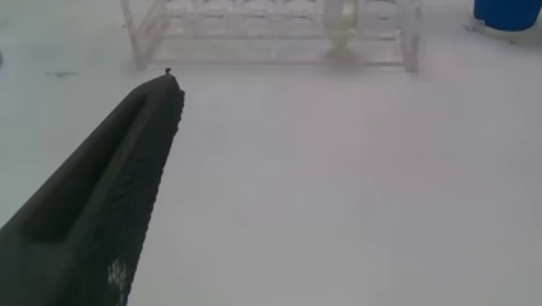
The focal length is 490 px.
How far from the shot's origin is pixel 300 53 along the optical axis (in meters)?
0.417

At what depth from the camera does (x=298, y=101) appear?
375 millimetres

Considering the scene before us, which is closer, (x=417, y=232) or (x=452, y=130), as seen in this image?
(x=417, y=232)

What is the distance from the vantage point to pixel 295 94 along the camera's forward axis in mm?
384

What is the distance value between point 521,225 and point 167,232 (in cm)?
20.7

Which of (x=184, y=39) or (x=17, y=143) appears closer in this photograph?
(x=17, y=143)

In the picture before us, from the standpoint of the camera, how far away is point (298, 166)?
12.79 inches

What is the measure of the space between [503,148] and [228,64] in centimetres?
23.1

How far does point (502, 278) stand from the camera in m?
0.254

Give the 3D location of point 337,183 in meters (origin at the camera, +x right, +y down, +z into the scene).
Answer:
(0.043, 0.019, 0.312)

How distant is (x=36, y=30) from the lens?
1.593ft

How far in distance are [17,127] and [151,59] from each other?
0.380 ft

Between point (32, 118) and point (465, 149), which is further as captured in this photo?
point (32, 118)

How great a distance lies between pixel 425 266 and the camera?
26.3 cm

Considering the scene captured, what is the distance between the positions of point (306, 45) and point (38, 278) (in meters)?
0.369

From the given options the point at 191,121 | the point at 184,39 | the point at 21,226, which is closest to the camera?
the point at 21,226

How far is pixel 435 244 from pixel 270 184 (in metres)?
0.108

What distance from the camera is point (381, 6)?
15.29 inches

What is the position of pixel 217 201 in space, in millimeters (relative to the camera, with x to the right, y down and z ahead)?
(-32, 29, 310)

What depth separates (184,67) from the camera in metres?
0.420

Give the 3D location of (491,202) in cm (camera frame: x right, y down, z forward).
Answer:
(13.6, 3.1, 29.0)

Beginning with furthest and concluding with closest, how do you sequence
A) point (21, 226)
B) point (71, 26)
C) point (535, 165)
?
point (71, 26) > point (535, 165) > point (21, 226)

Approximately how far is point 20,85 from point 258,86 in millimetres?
195
